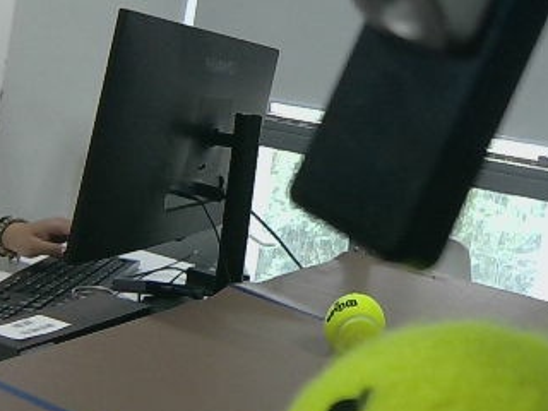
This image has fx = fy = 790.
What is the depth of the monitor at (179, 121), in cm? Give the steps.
Physical size ≈ 31.7 cm
Edge pixels: (156, 248), (196, 28)
Size in the image = √((196 - 156)² + (248 - 28)²) = 224 px
Distance from the camera = focal length · physical size / size in the image = 790 · 31.7 / 224 = 111.8 cm
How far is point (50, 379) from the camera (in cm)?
70.0
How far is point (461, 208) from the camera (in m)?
0.094
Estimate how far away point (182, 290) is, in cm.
119.3
